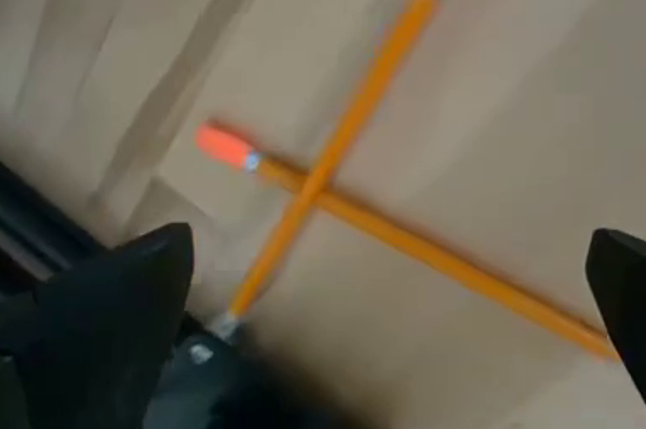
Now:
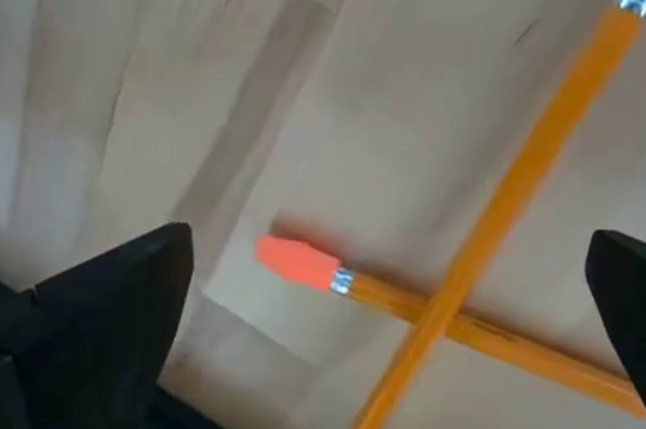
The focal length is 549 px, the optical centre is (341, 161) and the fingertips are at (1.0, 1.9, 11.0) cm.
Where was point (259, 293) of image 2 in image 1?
[195, 170]
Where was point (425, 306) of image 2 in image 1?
[304, 182]
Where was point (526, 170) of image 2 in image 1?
[369, 94]
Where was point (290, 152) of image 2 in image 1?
[226, 67]
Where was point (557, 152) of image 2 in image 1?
[388, 85]
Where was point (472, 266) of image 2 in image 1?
[337, 154]
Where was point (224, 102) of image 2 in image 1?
[185, 30]
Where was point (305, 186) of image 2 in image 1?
[234, 91]
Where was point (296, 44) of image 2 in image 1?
out of view
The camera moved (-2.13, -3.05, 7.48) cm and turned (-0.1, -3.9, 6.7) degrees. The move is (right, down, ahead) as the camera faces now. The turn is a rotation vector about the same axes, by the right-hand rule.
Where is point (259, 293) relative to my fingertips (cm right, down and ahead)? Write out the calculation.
Same point in image 1: (195, 170)
Lens distortion: small
Corrected for the turn = (195, 170) rotated by (0.1, 3.9, -6.7) degrees = (236, 183)
Shift in y = 183 - 293 = -110 px
Pixels from centre = 183 - 161 = 22 px
Depth = (focal length * move down - pixels from centre * move ahead) / shift = (549 * (-3.05) - 22 * 7.48) / (-110) = (-1674.45 - 164.56) / (-110) = -1839.01 / (-110) = 16.7 cm
Right of the camera = (x - centre x) * depth / focal length = (259 - 341) * 16.7 / 549 = -2.5 cm
Down from the camera = (y - centre y) * depth / focal length = (293 - 161) * 16.7 / 549 = 4.0 cm
Offset = (right, down, depth) - fingertips = (-2.5, 4.0, 16.7) - (1.0, 1.9, 11.0) = (-3.5, 2.1, 5.7) cm
Is that point where the fingertips would close? no
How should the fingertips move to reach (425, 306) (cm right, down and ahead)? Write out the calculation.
Same point in image 1: (304, 182)
Lens distortion: small
Corrected for the turn = (304, 182) rotated by (0.1, 3.9, -6.7) degrees = (344, 183)
Shift in y = 183 - 306 = -123 px
Pixels from centre = 183 - 161 = 22 px
Depth = (focal length * move down - pixels from centre * move ahead) / shift = (549 * (-3.05) - 22 * 7.48) / (-123) = (-1674.45 - 164.56) / (-123) = -1839.01 / (-123) = 15.0 cm
Right of the camera = (x - centre x) * depth / focal length = (425 - 341) * 15.0 / 549 = 2.3 cm
Down from the camera = (y - centre y) * depth / focal length = (306 - 161) * 15.0 / 549 = 4.0 cm
Offset = (right, down, depth) - fingertips = (2.3, 4.0, 15.0) - (1.0, 1.9, 11.0) = (1.3, 2.1, 4.0) cm
Is that point where the fingertips would close? no
